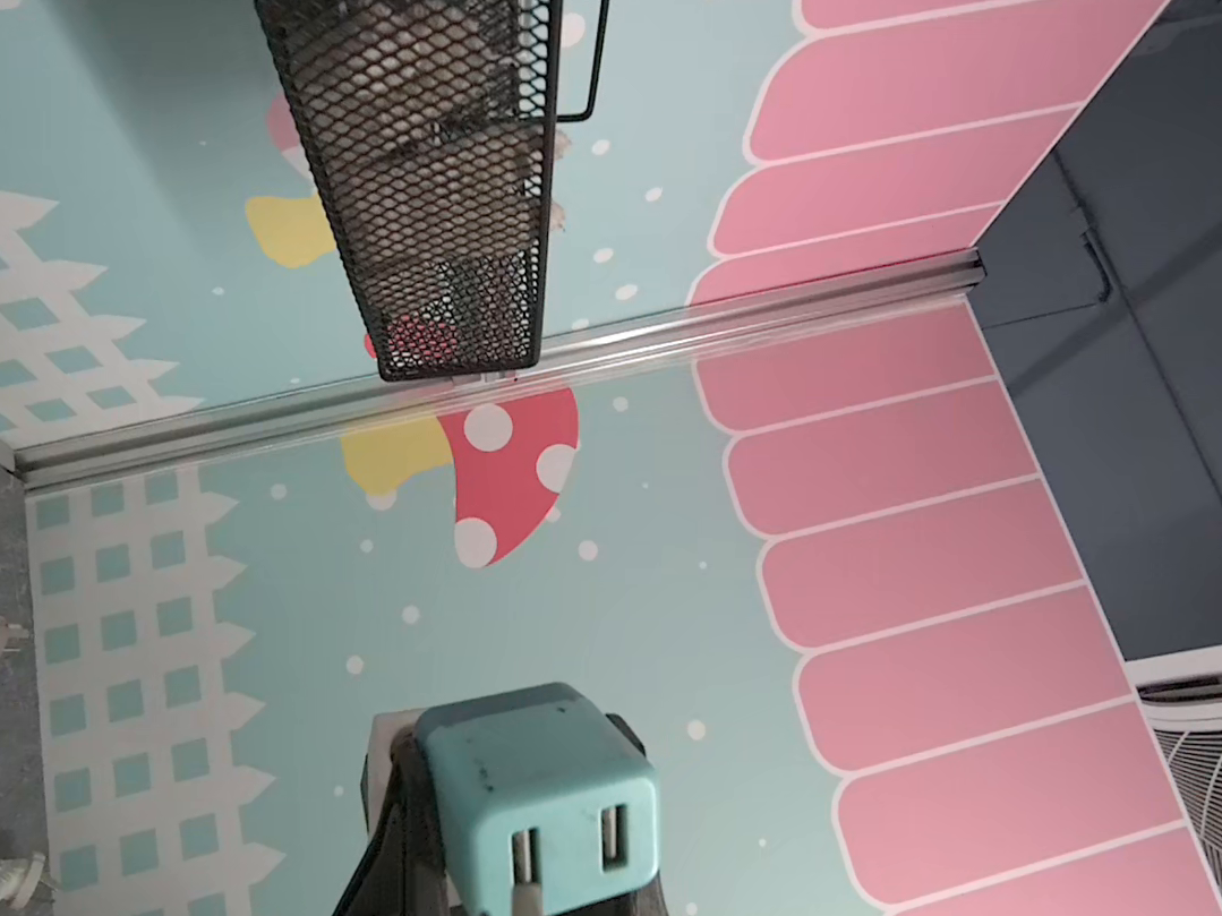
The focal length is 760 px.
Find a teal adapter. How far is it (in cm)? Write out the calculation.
Pixel: (543, 780)
Opposite edges: (441, 825), (655, 774)
Apparent size = √((655 − 441)² + (825 − 774)²) = 220 px
True size ≈ 4.2 cm
Distance = focal length × true size / apparent size = 760 × 4.2 / 220 = 14.5 cm
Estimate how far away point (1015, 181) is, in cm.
70.1
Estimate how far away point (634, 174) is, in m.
0.570
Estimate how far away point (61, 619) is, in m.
0.689
